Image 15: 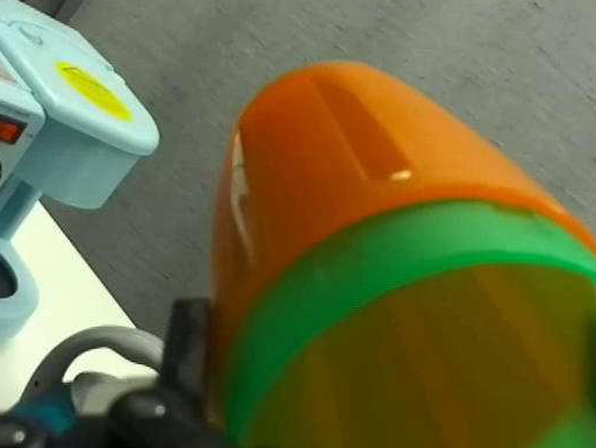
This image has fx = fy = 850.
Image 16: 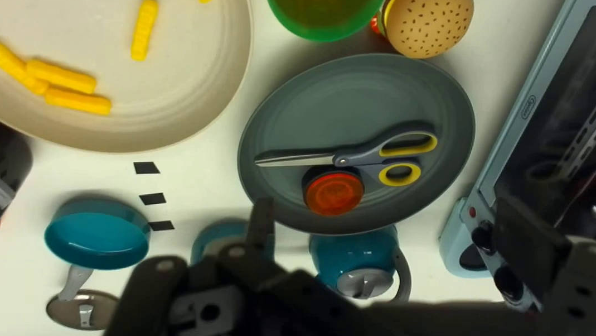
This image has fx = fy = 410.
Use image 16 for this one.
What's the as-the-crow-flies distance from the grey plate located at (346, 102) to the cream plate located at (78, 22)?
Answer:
25 cm
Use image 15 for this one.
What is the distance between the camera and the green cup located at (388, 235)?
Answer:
13 cm
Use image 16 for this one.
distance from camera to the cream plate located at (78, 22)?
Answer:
33 cm
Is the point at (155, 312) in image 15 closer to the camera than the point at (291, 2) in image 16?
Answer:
No
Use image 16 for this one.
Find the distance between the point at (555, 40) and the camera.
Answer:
35 cm
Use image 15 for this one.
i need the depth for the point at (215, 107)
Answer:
120 cm
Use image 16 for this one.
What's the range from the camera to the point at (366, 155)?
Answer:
44 cm
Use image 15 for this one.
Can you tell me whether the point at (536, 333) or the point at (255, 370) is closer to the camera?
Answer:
The point at (255, 370)
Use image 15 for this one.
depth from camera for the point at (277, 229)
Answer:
14 cm
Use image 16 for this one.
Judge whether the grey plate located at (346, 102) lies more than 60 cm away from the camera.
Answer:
No
